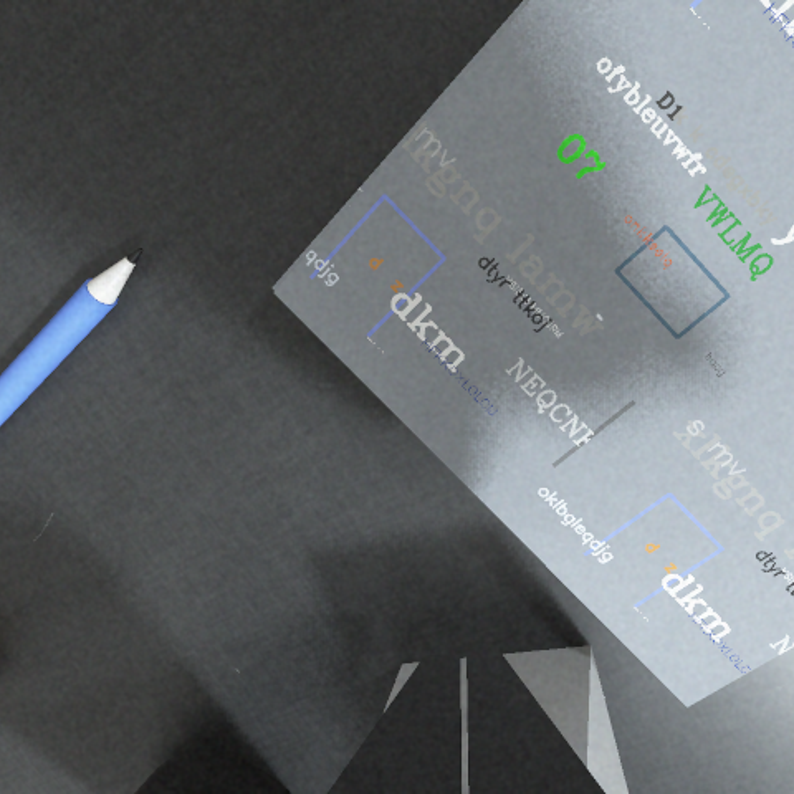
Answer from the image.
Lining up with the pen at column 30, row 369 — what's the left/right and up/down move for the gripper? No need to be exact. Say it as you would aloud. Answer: Left: ten centimetres; up: three centimetres.
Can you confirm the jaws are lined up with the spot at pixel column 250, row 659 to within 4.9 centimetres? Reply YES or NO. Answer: NO.
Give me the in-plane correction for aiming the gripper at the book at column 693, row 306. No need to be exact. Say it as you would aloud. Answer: Right: four centimetres; up: six centimetres.
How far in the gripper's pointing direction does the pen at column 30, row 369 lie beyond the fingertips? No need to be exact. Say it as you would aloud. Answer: Six centimetres.
